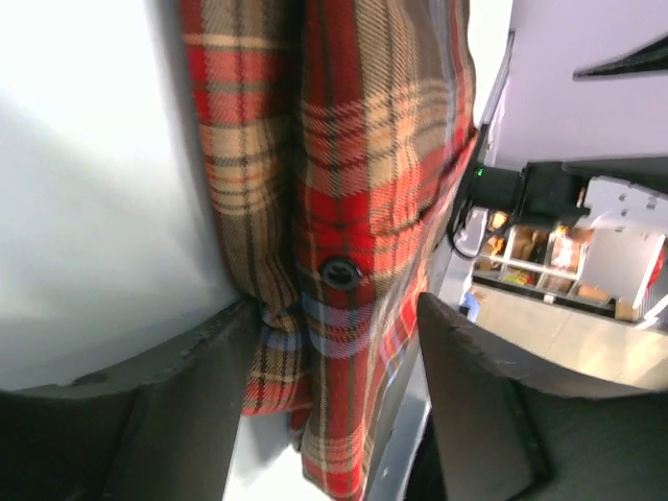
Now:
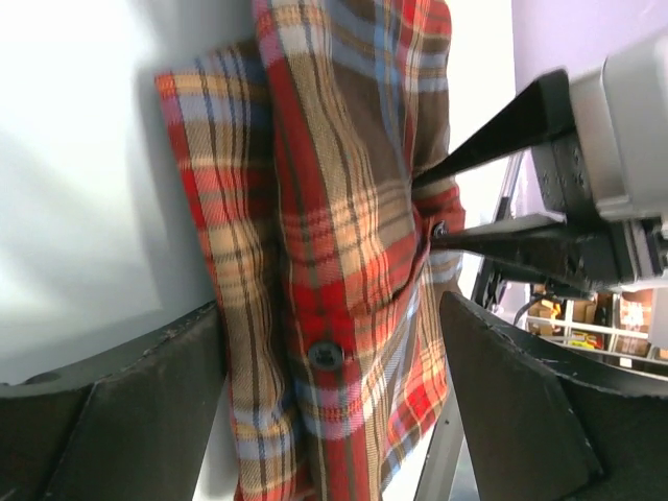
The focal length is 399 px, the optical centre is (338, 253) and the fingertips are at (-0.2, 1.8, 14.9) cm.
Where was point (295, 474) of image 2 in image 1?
[297, 381]
